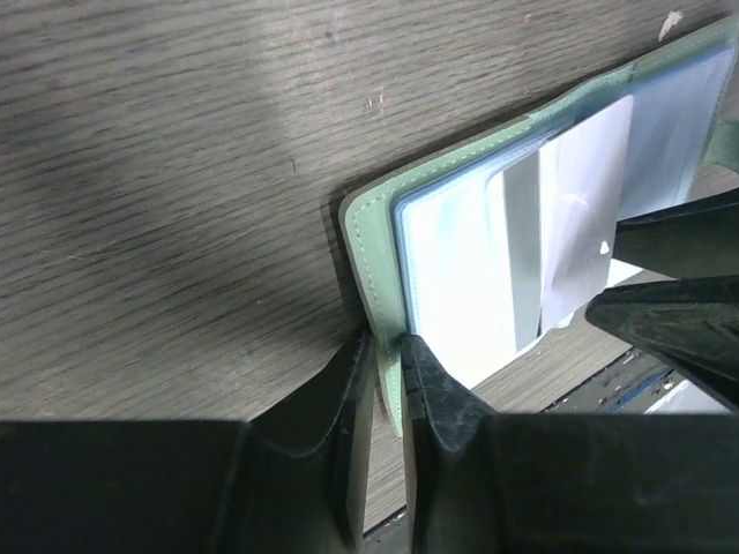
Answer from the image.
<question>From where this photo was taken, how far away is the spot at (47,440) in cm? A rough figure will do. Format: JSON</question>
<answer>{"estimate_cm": 3}</answer>
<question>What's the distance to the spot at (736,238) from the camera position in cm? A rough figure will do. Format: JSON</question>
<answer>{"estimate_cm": 16}</answer>
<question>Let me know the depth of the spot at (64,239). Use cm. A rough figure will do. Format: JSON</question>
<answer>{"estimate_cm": 9}</answer>
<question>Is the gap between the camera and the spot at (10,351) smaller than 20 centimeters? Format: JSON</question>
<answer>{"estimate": true}</answer>
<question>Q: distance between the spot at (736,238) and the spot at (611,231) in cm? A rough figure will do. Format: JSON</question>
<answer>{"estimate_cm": 4}</answer>
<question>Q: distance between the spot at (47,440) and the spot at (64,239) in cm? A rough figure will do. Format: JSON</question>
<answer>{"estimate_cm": 7}</answer>
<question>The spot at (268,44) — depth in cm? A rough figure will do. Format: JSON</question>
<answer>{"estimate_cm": 9}</answer>
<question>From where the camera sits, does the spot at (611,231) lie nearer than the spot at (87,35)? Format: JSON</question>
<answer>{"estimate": false}</answer>
